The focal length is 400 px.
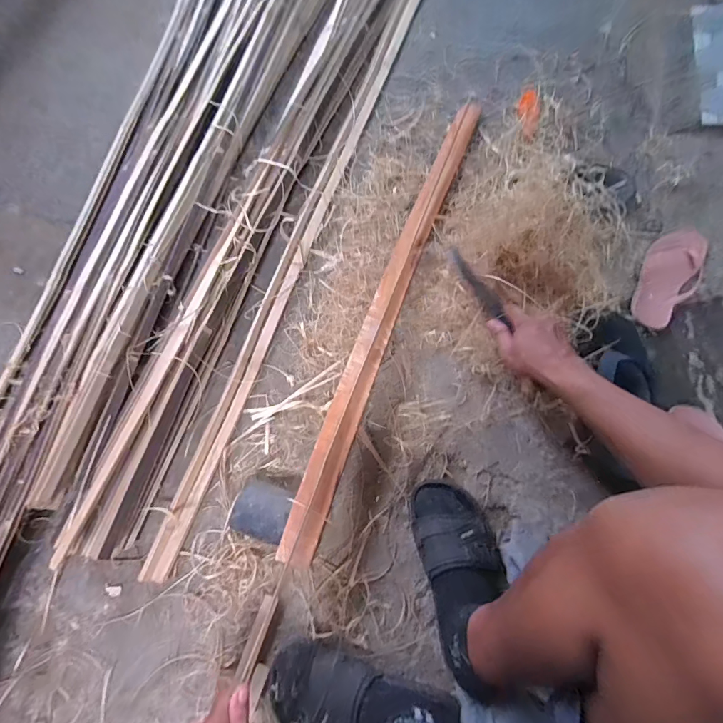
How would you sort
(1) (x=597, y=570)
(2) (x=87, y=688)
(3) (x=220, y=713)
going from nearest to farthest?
(1) (x=597, y=570)
(3) (x=220, y=713)
(2) (x=87, y=688)

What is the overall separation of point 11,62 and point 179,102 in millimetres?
518

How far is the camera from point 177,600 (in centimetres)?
58.3

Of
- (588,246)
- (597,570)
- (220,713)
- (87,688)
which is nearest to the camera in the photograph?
(597,570)

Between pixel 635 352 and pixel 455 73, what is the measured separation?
756 millimetres

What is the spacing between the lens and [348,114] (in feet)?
2.989

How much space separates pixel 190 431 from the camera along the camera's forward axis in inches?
26.05

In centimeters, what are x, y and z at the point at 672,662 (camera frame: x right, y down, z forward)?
(13.8, 13.3, 17.8)

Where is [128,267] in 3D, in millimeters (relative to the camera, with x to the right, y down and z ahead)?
(-420, -169, 724)

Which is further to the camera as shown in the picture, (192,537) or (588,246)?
(588,246)

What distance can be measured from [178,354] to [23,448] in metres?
0.268

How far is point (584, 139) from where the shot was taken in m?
0.888

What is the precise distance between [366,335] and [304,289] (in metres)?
0.186

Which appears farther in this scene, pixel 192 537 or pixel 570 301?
pixel 570 301

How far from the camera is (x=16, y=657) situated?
576mm

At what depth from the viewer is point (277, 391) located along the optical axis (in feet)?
2.287

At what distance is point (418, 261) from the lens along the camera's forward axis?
73.4cm

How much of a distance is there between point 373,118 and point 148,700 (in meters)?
1.119

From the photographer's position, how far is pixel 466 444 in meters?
0.656

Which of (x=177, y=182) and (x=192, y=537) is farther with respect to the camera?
(x=177, y=182)

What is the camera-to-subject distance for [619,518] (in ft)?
0.730

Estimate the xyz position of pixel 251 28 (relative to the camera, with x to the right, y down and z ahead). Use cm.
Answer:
(-26.2, -79.1, 95.6)

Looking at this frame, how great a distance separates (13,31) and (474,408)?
149.7 centimetres
